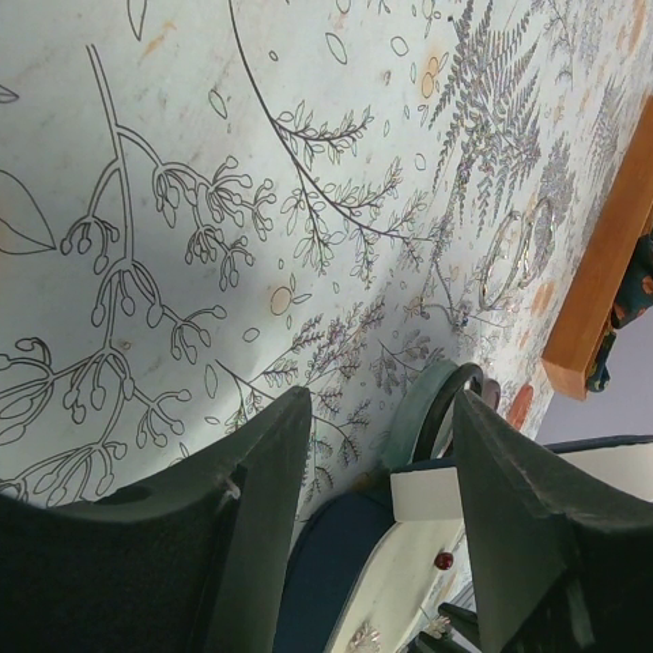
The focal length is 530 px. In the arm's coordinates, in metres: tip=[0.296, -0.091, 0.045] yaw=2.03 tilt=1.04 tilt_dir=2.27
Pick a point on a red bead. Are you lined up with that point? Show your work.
Red bead: at (444, 561)
Going straight down, the gripper lands at: (277, 357)
Error right in the picture ≈ 0.068 m
Error up in the picture ≈ -0.192 m
Picture right, in the arm's axes = (cos(yaw), sin(yaw)) = (cos(2.03), sin(2.03)) = (-0.443, 0.896)
Picture up, in the arm's axes = (-sin(yaw), cos(yaw)) = (-0.896, -0.443)
Move = error right * picture right + error up * picture up = 0.068 * (-0.443, 0.896) + (-0.192) * (-0.896, -0.443) = (0.142, 0.146) m
Target = tip + move = (0.296, -0.091) + (0.142, 0.146) = (0.438, 0.055) m
Distance to move = sqrt(0.142^2 + 0.146^2) = 0.204 m
Lined up (within 0.02 m)? 0.204 >= 0.02, so no
